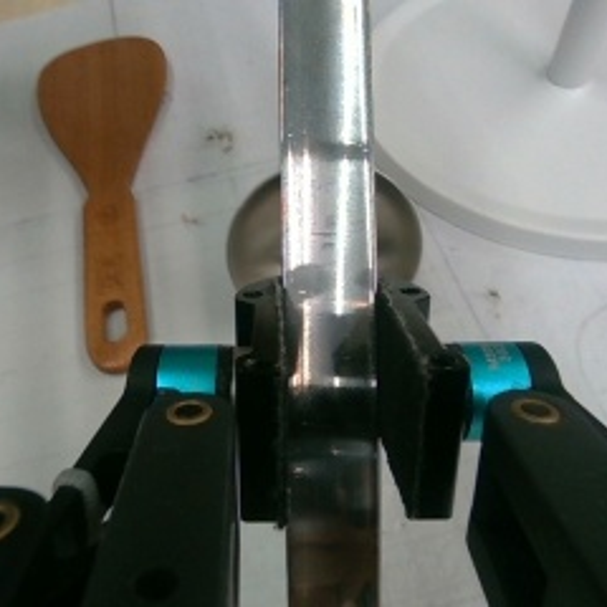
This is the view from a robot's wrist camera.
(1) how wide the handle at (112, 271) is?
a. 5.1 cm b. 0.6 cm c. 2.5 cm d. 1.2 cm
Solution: c
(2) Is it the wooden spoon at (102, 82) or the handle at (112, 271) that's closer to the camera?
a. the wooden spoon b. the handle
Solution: b
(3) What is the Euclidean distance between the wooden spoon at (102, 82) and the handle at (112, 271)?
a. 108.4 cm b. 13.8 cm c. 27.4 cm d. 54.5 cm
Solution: b
